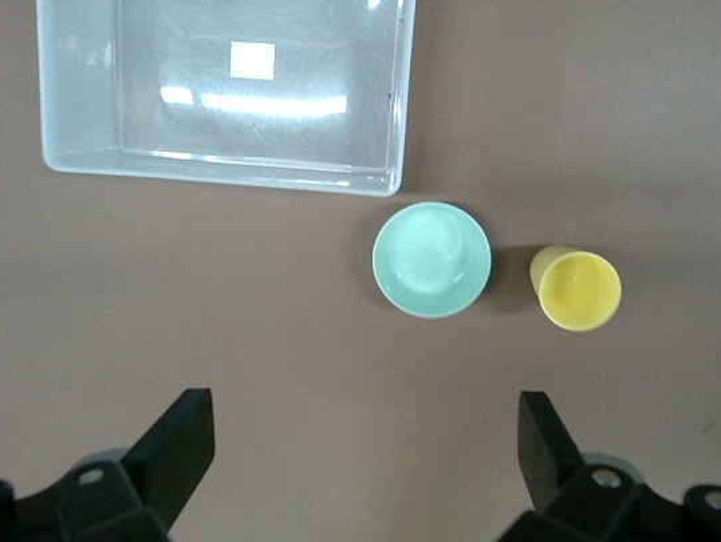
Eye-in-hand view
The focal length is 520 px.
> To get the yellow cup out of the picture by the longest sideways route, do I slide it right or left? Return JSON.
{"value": "left"}
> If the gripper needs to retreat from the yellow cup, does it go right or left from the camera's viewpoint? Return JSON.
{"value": "left"}
